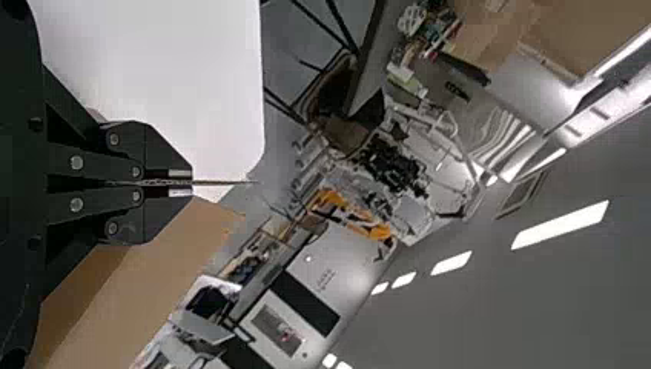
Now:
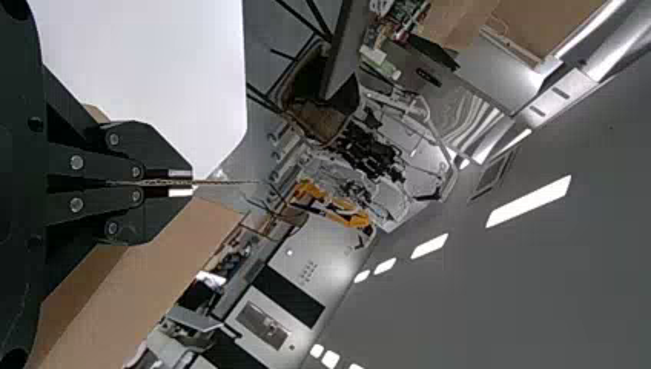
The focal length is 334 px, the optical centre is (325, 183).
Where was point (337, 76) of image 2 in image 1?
[362, 92]
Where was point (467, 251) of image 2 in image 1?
[490, 272]
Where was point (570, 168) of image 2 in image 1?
[610, 191]
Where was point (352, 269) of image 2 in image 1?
[370, 281]
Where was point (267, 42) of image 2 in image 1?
[297, 53]
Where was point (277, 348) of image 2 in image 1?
[290, 354]
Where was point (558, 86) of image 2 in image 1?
[597, 106]
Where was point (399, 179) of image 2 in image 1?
[422, 194]
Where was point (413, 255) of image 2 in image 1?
[434, 272]
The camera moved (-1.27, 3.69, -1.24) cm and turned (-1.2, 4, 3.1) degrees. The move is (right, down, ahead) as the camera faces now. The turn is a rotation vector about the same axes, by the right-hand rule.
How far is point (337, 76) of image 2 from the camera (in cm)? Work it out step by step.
Match in image 1: (362, 92)
Lens distortion: small
Corrected for the turn = (362, 92) rotated by (1.2, -4, -3.1) degrees = (334, 84)
Disparity in y = 84 - 76 = 8 px, too small to triangulate
Estimated depth ≈ 133.0 cm
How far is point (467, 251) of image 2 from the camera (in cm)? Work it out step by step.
Match in image 1: (490, 272)
Lens distortion: small
Corrected for the turn = (490, 272) rotated by (1.2, -4, -3.1) degrees = (465, 254)
Disparity in y = 254 - 251 = 3 px, too small to triangulate
Estimated depth ≈ 437.1 cm
